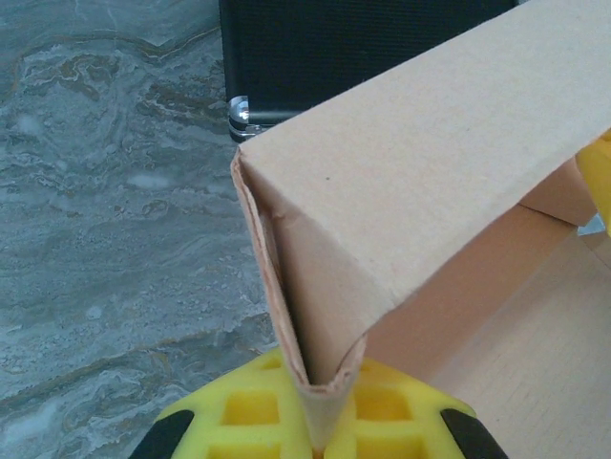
Looking at this photo, would you say the point at (418,69) is nearer to the camera than the point at (260,16)?
=> Yes
how far is it the point at (260,16) to the point at (256,313)
No need to be exact.
=> The distance of the point at (260,16) from the point at (256,313) is about 10 inches.
Distance of the point at (93,105) relative to the point at (303,208)? No need to be exact.
=> The 3D distance between the point at (303,208) and the point at (93,105) comes to 14 inches.
How far away from the viewer does the point at (93,105) sit? No need to be exact.
=> The point at (93,105) is at a depth of 13 inches.
Tell me the distance from the viewpoint to the point at (256,313). No need to be exact.
=> Seen from the camera, the point at (256,313) lies at a depth of 12 inches.
